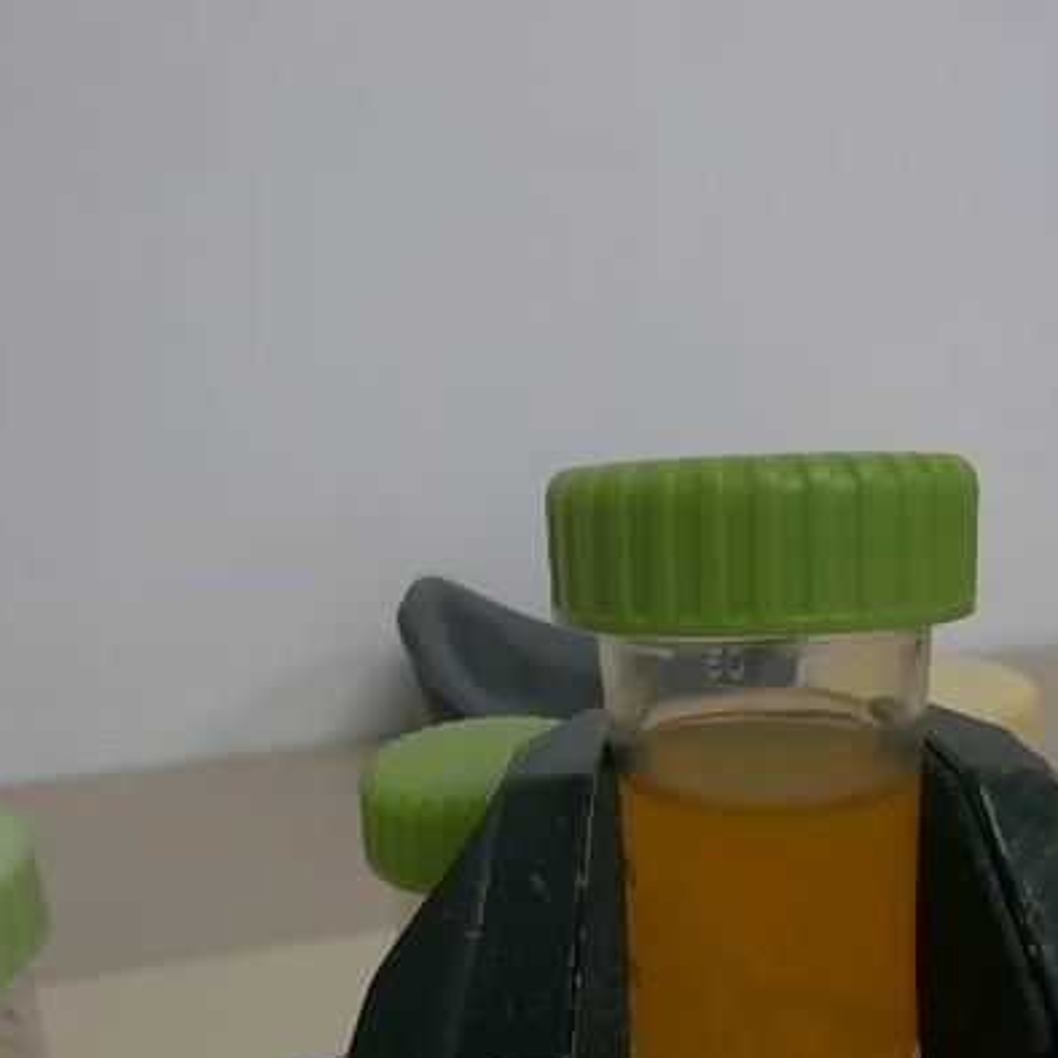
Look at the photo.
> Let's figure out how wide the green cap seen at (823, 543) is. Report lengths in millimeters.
12mm.
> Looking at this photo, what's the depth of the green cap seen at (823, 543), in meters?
0.069m.
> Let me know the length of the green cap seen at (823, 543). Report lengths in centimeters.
3.1cm.
